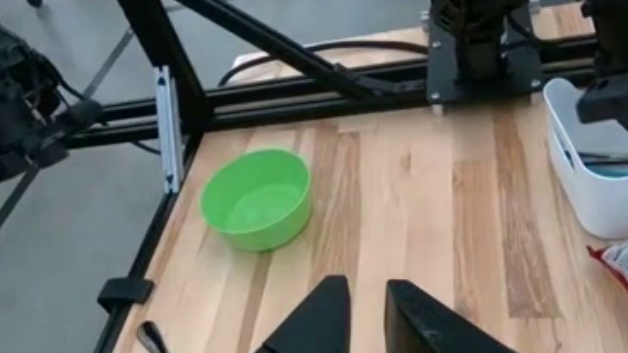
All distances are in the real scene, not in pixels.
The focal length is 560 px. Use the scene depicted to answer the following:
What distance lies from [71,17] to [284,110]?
11.131 feet

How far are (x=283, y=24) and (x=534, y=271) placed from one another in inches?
95.84

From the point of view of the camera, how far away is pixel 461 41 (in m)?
0.609

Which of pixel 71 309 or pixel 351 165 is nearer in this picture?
pixel 351 165

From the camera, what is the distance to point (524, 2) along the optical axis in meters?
0.574

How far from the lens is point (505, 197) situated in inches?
20.91

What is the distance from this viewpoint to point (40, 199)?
2251 millimetres

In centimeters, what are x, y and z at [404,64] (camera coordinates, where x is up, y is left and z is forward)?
(14.1, -11.5, 70.8)

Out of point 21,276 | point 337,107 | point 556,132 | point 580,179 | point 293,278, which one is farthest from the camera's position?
point 21,276

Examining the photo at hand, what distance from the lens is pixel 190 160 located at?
71.4cm

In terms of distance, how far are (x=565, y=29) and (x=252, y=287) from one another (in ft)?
1.630

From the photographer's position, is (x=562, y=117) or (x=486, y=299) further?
(x=562, y=117)

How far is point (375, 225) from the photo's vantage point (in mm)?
550

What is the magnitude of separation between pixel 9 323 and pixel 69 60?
179.6 centimetres

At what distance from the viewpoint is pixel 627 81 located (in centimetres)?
37.9

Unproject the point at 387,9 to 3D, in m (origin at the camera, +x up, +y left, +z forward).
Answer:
(0.759, -0.337, 2.572)

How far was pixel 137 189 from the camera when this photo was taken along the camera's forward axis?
6.965 feet

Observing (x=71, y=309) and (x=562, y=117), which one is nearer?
(x=562, y=117)

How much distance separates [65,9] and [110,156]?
1.875 metres

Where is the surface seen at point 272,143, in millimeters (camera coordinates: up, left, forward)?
(41, 51, 693)

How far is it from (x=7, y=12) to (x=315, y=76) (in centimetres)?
410.3

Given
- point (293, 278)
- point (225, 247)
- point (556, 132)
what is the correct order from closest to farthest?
1. point (556, 132)
2. point (293, 278)
3. point (225, 247)

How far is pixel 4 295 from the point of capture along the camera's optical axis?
6.201ft
